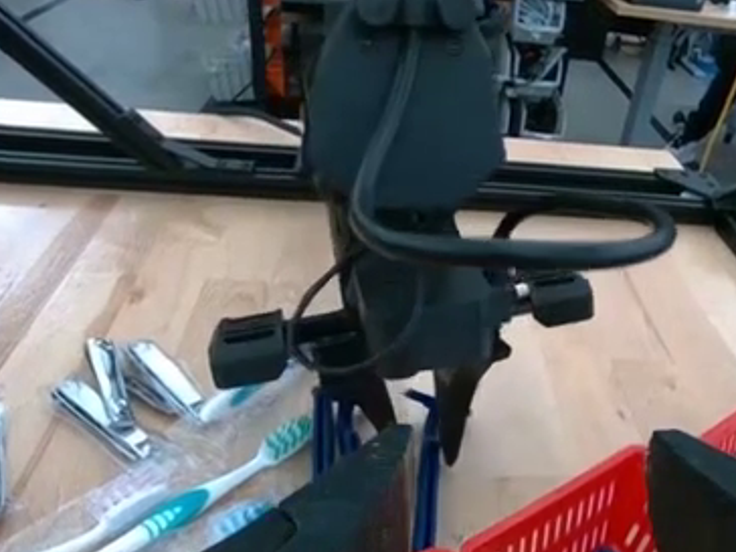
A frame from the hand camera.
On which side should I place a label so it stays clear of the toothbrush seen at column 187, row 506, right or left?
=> Right.
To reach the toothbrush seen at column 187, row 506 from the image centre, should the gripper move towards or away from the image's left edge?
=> Towards.
